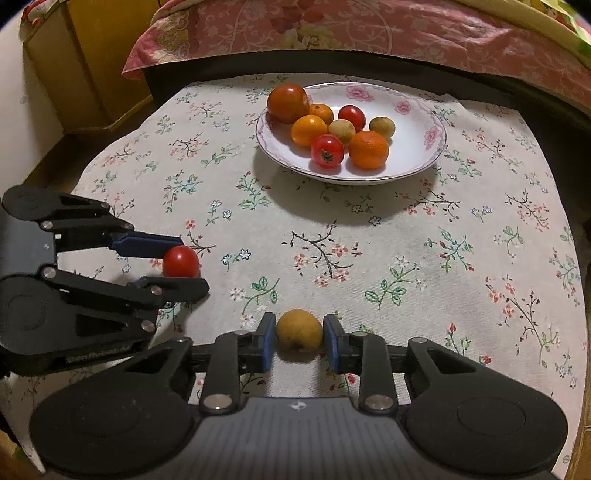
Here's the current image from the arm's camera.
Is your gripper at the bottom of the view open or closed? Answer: It is partly closed around a small round brown item.
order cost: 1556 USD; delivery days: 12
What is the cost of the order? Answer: 1556 USD
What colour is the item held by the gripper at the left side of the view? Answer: It is red.
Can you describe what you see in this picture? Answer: Two black grippers reach over a round table with a floral tablecloth, each with a small round item at its fingers, and a plate of small fruits or tomatoes sits further back.
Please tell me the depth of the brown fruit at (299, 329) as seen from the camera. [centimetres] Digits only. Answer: 13.6
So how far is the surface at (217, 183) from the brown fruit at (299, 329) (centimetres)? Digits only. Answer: 17.8
